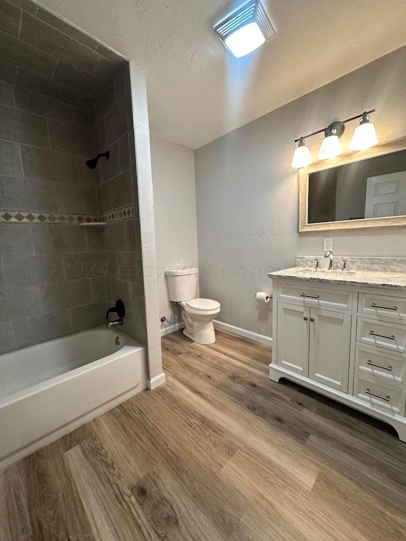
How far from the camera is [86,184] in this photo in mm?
1927

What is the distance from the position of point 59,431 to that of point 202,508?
929mm

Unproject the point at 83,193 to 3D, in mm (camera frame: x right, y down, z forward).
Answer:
(-1095, -703, 1910)

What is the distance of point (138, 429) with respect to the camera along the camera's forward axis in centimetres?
130

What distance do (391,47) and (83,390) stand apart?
2916mm

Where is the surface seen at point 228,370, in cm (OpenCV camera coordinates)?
(23, 89, 185)

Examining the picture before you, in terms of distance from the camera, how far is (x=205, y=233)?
2717mm

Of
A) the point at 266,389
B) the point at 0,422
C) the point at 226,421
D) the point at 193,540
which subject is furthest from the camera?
the point at 266,389

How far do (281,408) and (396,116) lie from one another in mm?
2093

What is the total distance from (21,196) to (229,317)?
230 centimetres

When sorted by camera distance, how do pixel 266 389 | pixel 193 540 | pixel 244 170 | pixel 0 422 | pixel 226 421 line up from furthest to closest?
pixel 244 170
pixel 266 389
pixel 226 421
pixel 0 422
pixel 193 540

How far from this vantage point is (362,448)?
1.15 m

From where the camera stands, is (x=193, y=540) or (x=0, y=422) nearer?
(x=193, y=540)

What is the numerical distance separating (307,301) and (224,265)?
123cm

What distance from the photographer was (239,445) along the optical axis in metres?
1.18

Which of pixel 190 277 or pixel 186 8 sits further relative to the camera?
pixel 190 277

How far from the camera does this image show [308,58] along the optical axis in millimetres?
1383

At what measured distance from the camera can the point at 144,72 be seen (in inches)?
58.0

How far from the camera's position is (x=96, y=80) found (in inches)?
61.0

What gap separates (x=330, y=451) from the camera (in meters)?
1.14

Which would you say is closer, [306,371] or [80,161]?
[306,371]

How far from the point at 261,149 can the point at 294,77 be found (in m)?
0.57

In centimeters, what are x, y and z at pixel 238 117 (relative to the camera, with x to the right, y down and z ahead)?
(34, -149, 203)
